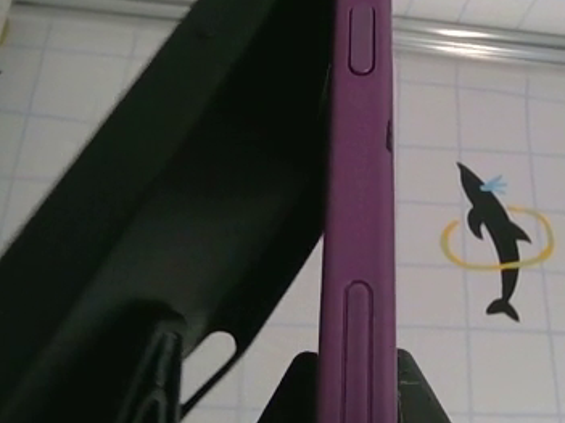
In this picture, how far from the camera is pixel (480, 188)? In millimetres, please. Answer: 725 mm
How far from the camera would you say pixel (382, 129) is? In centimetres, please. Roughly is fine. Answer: 8 cm
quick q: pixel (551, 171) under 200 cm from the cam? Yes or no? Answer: yes
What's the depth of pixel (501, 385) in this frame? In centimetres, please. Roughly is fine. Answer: 65 cm
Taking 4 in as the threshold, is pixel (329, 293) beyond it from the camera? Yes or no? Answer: no
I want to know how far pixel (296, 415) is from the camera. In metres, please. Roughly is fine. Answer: 0.07 m
